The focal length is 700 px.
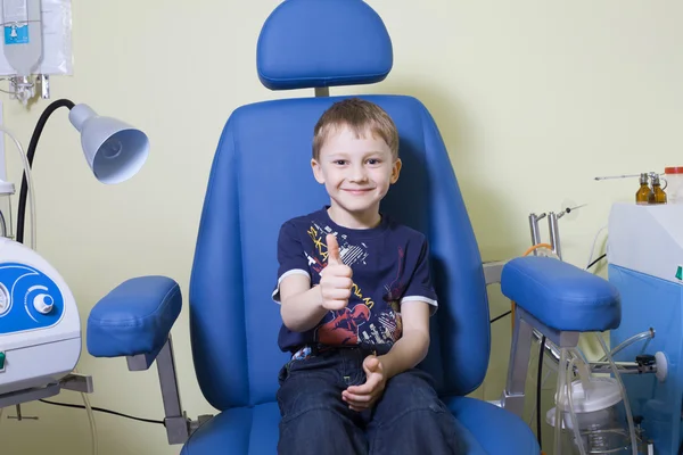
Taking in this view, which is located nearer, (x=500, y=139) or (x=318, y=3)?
(x=318, y=3)

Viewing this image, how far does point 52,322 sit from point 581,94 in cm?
140

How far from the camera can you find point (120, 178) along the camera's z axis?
1043mm

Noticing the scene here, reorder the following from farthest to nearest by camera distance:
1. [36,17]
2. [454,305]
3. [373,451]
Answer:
[36,17], [454,305], [373,451]

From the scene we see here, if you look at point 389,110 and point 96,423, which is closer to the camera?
point 389,110

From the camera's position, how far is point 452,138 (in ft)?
5.98

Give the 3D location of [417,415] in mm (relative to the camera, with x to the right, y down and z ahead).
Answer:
(109, 272, 1018)

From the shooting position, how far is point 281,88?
135 cm

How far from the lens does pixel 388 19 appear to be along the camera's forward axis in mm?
1794

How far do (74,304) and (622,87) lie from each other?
1455mm

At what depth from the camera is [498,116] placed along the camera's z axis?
1828 mm

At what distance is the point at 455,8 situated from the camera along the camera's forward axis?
5.91 ft

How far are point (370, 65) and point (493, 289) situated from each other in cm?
79

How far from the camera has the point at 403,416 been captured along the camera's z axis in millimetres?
1024

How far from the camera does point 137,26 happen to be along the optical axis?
69.9 inches

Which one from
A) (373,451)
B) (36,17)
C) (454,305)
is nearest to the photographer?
(373,451)

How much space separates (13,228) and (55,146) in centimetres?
25

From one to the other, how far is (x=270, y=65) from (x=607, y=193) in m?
1.03

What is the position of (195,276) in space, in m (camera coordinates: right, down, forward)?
(-0.27, 0.09, 1.28)

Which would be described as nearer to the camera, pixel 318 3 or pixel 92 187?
pixel 318 3

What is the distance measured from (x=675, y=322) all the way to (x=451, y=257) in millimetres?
539

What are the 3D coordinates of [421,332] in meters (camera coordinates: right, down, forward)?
(0.13, 0.18, 1.18)

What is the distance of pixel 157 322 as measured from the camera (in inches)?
39.9
